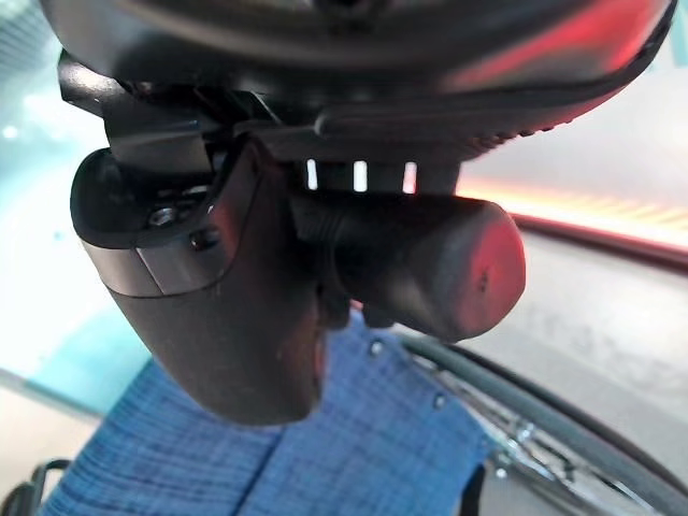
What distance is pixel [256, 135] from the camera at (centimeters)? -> I'd say 6.5 centimeters.
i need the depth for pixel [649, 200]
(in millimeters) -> Estimated at 630 millimeters.
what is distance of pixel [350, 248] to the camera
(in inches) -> Around 3.1 inches.
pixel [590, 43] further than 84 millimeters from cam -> No.
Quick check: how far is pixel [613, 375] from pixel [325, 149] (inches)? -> approx 31.9 inches
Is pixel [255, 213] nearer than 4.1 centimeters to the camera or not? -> No.
